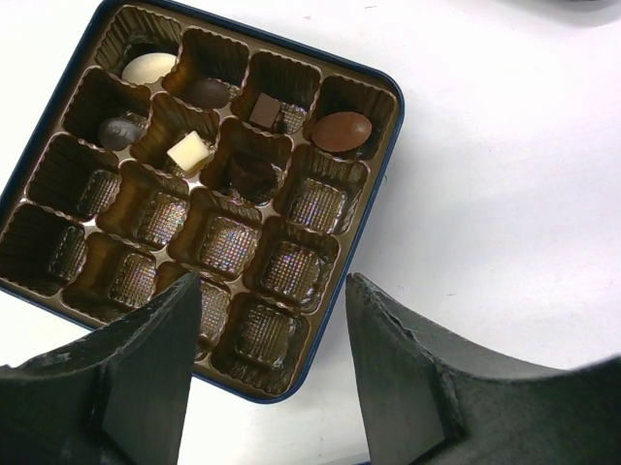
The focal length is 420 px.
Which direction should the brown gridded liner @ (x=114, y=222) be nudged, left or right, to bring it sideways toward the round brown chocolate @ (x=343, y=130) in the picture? Right
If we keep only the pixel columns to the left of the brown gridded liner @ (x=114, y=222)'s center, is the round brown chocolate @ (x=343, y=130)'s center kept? No
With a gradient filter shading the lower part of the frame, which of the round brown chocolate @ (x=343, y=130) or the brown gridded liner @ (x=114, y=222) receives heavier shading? The brown gridded liner
